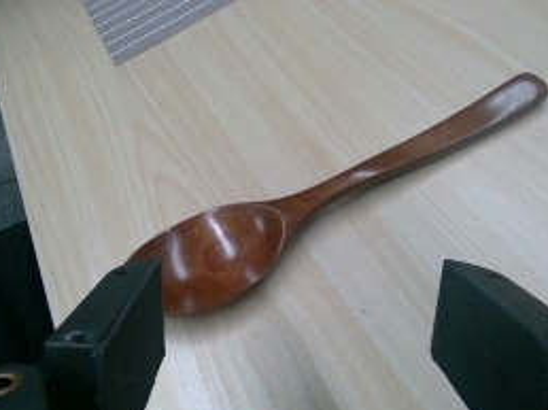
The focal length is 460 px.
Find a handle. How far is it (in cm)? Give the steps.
Position in the image: (521, 92)
Edges: (286, 215), (543, 83)
Span in pixels = sqrt((543 - 286)^2 + (215 - 83)^2) = 289 px
Physical span: about 11.5 cm
Depth = focal length * physical span / span in pixels = 460 * 11.5 / 289 = 18.3 cm
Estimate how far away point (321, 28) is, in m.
0.24
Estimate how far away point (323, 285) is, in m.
0.17
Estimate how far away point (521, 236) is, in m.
0.16
